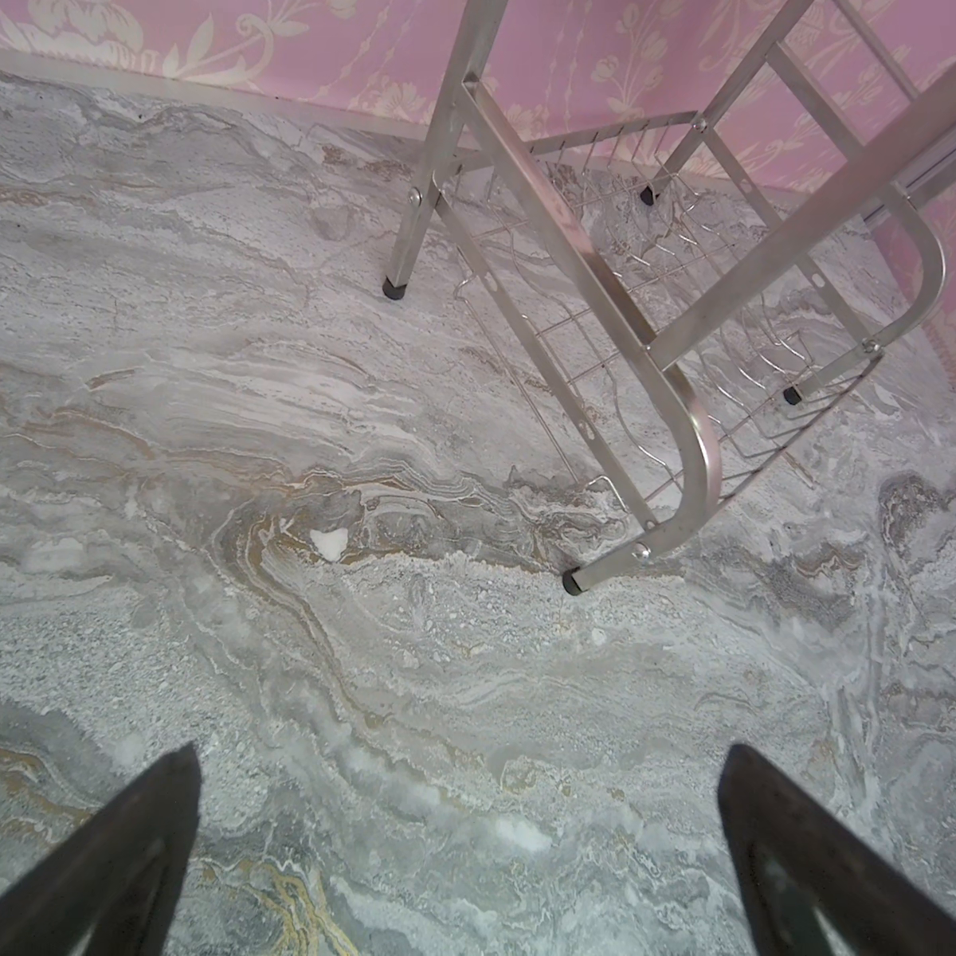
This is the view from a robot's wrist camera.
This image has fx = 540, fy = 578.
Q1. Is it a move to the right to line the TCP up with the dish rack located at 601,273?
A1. yes

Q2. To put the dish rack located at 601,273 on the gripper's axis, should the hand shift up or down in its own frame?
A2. up

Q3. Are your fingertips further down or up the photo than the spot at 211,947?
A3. up

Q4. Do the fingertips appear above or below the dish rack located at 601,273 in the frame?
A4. below

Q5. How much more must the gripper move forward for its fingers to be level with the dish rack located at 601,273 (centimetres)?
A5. 18.7cm

